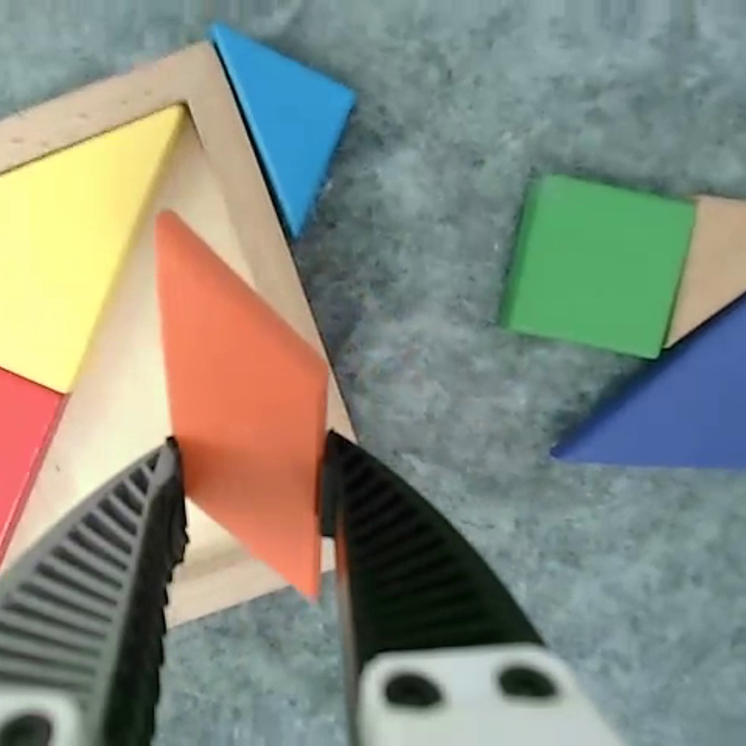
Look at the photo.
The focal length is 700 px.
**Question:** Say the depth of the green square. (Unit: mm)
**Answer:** About 150 millimeters.

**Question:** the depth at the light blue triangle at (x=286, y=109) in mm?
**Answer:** About 150 millimeters.

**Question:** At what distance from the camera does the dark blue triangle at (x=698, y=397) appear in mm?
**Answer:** About 156 millimeters.

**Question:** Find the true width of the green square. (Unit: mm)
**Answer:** About 35 millimeters.

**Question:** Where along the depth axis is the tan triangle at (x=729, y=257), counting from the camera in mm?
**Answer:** About 152 millimeters.

